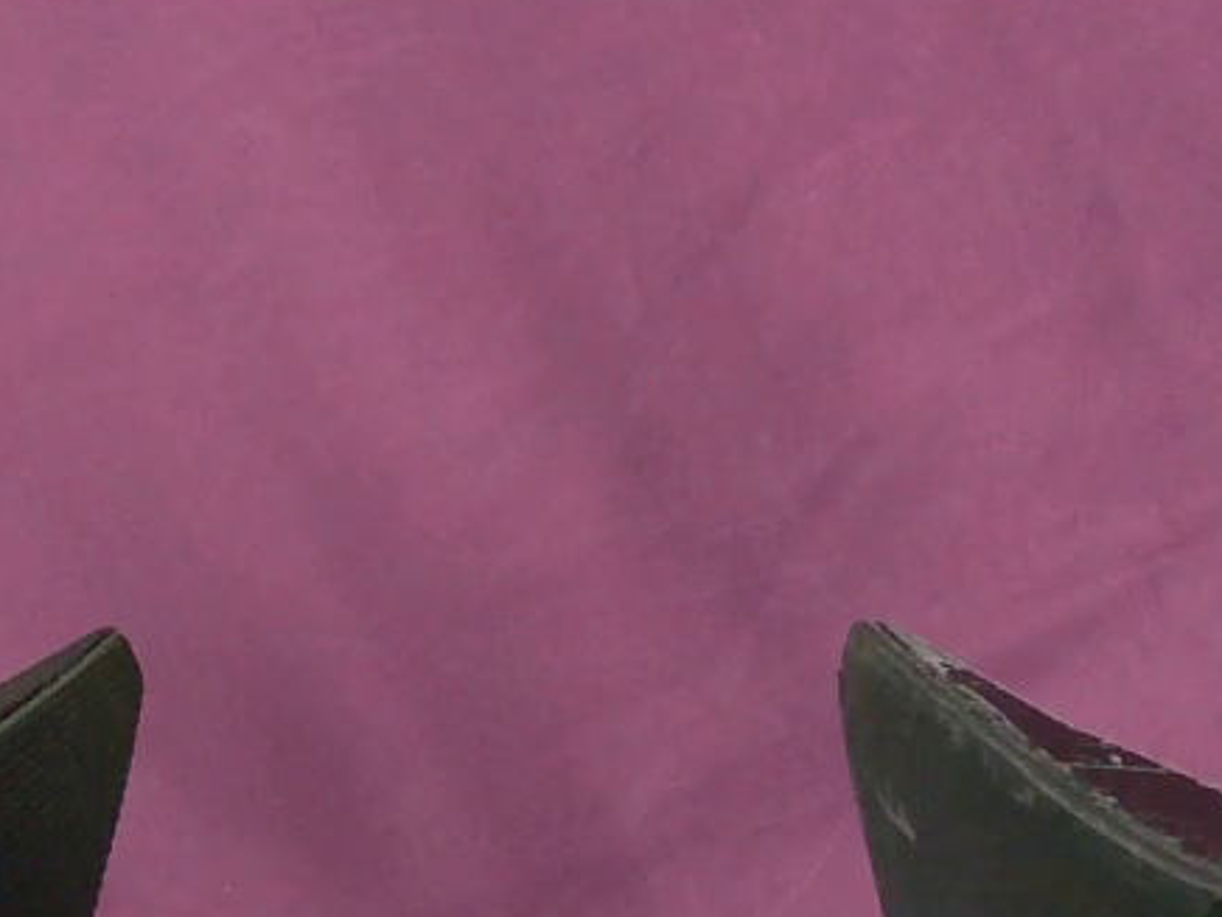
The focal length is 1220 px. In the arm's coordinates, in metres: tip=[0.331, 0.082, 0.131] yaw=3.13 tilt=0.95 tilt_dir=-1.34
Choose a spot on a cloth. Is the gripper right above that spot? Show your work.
Cloth: pixel (539, 262)
Going straight down, the gripper lands at: (659, 609)
Error right in the picture ≈ -0.025 m
Error up in the picture ≈ 0.074 m
Picture right, in the arm's axes = (cos(yaw), sin(yaw)) = (cos(3.13), sin(3.13)) = (-1.000, 0.012)
Picture up, in the arm's axes = (-sin(yaw), cos(yaw)) = (-0.012, -1.000)
Move = error right × picture right + error up × picture up = -0.025 × (-1.000, 0.012) + 0.074 × (-0.012, -1.000) = (0.024, -0.074) m
Goal = tip + move = (0.331, 0.082) + (0.024, -0.074) = (0.355, 0.008) m
Distance to move = √(0.024² + (-0.074)²) = 0.078 m
Lined up (within 0.02 m)? 0.078 ≥ 0.02, so no
